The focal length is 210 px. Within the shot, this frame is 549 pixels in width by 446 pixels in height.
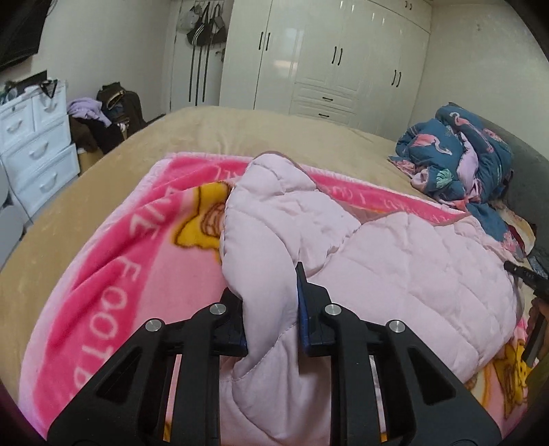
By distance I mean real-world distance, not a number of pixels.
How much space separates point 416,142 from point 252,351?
113.6cm

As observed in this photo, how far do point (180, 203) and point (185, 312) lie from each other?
18.1 cm

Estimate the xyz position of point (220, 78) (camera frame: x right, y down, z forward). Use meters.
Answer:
(-0.715, -1.894, 2.331)

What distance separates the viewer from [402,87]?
189.3 centimetres

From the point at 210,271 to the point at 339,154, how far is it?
29.17 inches

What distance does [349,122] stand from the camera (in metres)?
2.250

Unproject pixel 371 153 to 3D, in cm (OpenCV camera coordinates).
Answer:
(49.8, -33.0, 96.1)

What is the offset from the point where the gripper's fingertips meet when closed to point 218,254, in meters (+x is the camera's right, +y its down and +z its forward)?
(-0.080, 0.016, 0.162)

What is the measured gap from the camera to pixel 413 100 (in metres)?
1.979

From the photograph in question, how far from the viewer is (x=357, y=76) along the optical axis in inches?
73.99

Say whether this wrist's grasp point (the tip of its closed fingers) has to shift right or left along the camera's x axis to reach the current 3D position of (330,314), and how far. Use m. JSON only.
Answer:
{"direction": "right", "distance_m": 0.021}

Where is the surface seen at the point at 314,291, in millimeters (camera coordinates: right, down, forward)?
(18, 33, 90)

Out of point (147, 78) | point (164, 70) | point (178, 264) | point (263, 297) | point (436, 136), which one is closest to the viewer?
point (263, 297)

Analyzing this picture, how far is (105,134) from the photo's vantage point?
0.961 metres

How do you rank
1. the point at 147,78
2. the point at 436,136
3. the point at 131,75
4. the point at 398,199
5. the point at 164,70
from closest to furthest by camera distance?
1. the point at 398,199
2. the point at 436,136
3. the point at 131,75
4. the point at 147,78
5. the point at 164,70

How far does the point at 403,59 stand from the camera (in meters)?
1.653

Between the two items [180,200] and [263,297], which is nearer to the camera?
[263,297]

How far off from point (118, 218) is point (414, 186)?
0.941 meters

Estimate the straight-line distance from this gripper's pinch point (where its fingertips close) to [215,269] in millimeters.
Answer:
165

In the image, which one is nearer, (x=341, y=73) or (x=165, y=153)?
(x=165, y=153)

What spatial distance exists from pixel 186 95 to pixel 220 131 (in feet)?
7.894

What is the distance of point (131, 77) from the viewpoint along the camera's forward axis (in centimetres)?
152.7

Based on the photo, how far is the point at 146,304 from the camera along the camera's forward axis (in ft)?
0.676

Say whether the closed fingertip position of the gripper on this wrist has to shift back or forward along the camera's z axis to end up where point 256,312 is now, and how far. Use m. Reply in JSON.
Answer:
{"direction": "back", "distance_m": 0.052}

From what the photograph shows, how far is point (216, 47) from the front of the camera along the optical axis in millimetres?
2029

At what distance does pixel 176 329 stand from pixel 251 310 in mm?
31

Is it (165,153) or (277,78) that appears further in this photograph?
(277,78)
